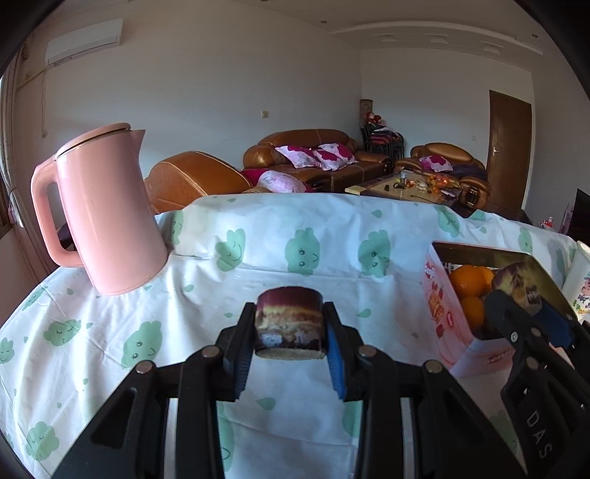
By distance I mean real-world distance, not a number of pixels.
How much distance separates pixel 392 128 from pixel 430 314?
461.8 cm

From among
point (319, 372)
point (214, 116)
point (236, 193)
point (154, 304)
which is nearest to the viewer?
point (319, 372)

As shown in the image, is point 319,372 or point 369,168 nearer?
point 319,372

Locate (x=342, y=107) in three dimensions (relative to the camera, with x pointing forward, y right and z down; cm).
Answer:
(339.1, 98.6, -263.2)

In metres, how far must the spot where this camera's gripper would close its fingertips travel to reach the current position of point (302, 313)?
0.035

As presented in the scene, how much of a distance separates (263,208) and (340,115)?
13.254ft

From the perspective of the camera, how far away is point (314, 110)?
2.993 meters

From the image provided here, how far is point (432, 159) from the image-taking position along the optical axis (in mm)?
2774

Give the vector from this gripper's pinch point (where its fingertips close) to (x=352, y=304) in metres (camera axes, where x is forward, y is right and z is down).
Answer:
(0.089, 0.066, 0.019)

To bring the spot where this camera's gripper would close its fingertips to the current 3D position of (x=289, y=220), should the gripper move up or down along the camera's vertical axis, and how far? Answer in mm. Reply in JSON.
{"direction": "up", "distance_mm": 77}

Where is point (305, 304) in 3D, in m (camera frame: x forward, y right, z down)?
(0.100, 0.008, 0.024)

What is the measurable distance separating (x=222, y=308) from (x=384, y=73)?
16.360ft

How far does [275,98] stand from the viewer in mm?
2476

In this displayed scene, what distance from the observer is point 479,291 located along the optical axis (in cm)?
17.1

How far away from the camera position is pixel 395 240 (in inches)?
10.34

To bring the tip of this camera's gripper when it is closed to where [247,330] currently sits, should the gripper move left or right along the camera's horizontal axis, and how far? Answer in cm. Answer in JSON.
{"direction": "left", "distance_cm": 1.8}

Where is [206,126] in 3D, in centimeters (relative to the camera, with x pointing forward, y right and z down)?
(203.6, -87.8, -134.3)

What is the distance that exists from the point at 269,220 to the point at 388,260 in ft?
0.538

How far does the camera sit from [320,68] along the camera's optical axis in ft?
8.969

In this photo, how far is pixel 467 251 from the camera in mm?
222

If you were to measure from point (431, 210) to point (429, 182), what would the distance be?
194.4cm

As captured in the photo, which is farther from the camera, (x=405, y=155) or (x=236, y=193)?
(x=405, y=155)

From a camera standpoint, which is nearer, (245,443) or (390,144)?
(245,443)

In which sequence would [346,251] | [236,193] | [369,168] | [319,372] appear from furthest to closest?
[369,168]
[236,193]
[346,251]
[319,372]

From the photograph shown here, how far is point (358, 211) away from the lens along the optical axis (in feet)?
0.924

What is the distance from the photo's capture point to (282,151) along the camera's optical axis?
2342 millimetres

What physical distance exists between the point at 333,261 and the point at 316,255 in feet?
0.073
